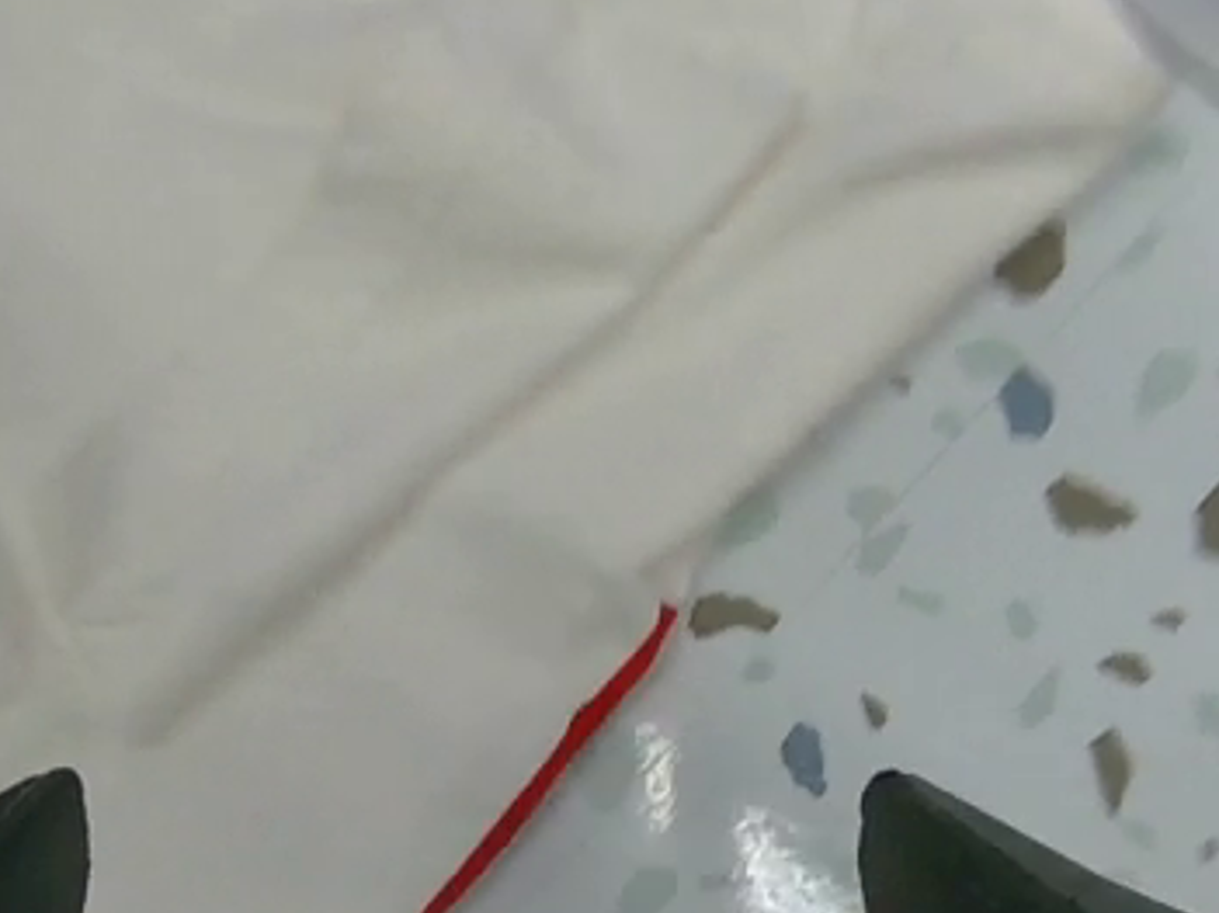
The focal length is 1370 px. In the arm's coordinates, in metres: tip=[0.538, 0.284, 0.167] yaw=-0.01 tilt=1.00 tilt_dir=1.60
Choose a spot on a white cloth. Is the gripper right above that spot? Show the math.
White cloth: at (196, 366)
Spot straight below the gripper: (510, 812)
Gap right in the image ~ -0.071 m
Gap up in the image ~ 0.100 m
Image right, in the arm's axes = (cos(yaw), sin(yaw)) = (cos(-0.01), sin(-0.01)) = (1.000, -0.010)
Image up, in the arm's axes = (-sin(yaw), cos(yaw)) = (0.010, 1.000)
Move = gap right * image right + gap up * image up = -0.071 * (1.000, -0.010) + 0.100 * (0.010, 1.000) = (-0.070, 0.101) m
Target = tip + move = (0.538, 0.284) + (-0.070, 0.101) = (0.468, 0.385) m
Length of the move = sqrt((-0.070)**2 + 0.101**2) = 0.123 m
Lined up (within 0.02 m)? 0.123 >= 0.02, so no
